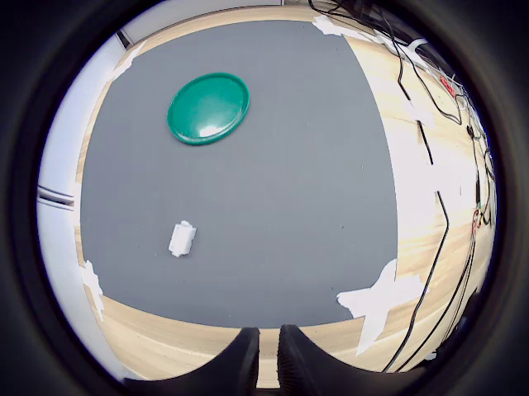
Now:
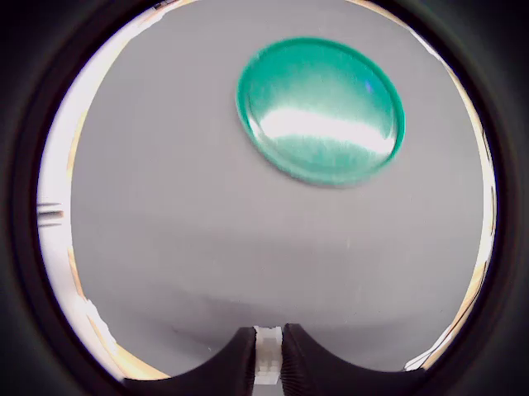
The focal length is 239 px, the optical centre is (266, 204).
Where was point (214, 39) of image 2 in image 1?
[159, 85]
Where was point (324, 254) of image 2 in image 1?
[205, 177]
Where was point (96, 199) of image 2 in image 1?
[101, 180]
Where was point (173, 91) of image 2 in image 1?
[141, 117]
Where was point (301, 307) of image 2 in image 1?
[198, 210]
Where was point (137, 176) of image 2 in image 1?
[125, 161]
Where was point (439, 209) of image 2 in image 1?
[287, 143]
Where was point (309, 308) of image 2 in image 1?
[203, 211]
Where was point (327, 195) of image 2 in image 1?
[204, 149]
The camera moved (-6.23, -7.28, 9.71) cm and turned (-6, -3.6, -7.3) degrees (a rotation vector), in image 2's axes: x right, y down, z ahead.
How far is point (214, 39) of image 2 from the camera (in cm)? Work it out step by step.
Same point in image 1: (159, 85)
Lens distortion: too large to triangulate
Depth ≈ 10.5 cm
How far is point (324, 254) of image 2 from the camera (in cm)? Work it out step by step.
Same point in image 1: (205, 177)
Lens distortion: small
Corrected for the turn = (205, 177) rotated by (6, 3.6, 7.3) degrees = (225, 145)
Disparity in y = 145 − 254 = -109 px
Pixels from centre = 145 − 204 = -59 px
Depth = (focal length × move down − pixels from centre × move ahead) ÷ disparity = (239 × (-7.28) − (-59) × 9.71) ÷ (-109) = (-1739.92 − (-572.89)) ÷ (-109) = -1167.03 ÷ (-109) = 10.7 cm
